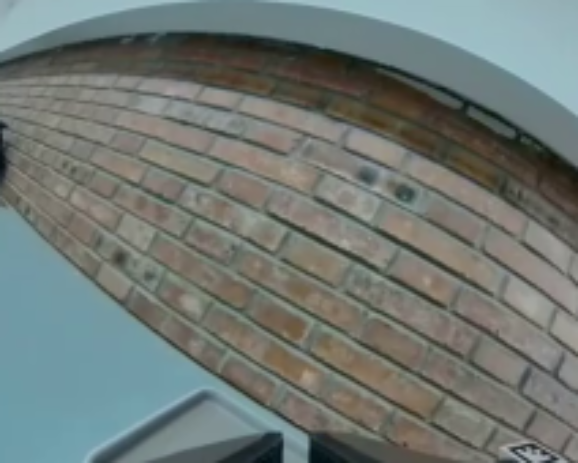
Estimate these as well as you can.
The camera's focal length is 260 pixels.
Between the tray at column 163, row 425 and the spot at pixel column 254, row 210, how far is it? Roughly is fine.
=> approximately 0.38 meters
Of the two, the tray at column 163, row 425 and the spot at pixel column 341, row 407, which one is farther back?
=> the spot at pixel column 341, row 407
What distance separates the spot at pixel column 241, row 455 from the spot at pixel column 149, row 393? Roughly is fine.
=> approximately 0.29 meters
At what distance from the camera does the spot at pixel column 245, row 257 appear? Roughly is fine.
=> approximately 0.47 meters
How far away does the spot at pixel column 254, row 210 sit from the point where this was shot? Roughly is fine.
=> approximately 0.49 meters
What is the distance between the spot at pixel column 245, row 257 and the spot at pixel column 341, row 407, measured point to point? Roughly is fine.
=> approximately 0.31 meters
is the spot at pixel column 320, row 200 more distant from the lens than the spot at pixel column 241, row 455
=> yes
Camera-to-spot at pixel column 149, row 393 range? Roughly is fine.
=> approximately 0.27 meters
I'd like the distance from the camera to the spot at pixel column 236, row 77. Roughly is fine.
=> approximately 0.61 meters
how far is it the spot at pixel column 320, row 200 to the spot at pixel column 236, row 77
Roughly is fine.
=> approximately 0.38 meters
